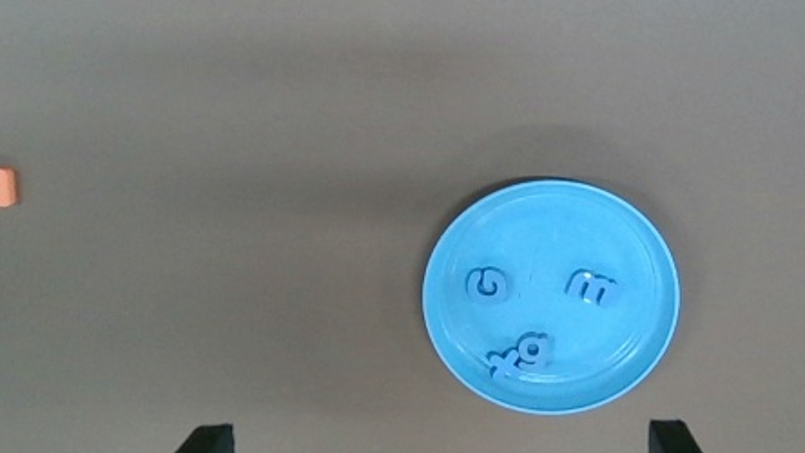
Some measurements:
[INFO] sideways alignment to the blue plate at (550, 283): Right: 0.064 m.
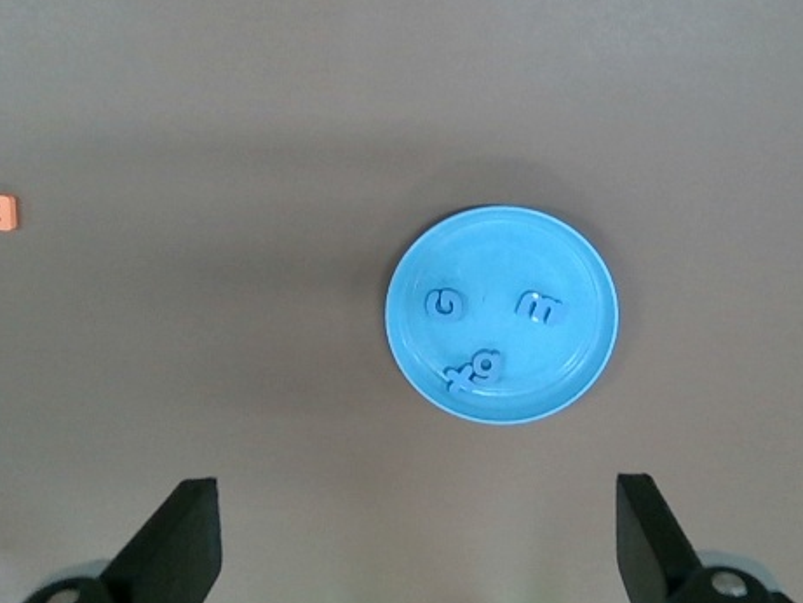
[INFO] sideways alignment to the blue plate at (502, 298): Right: 0.050 m.
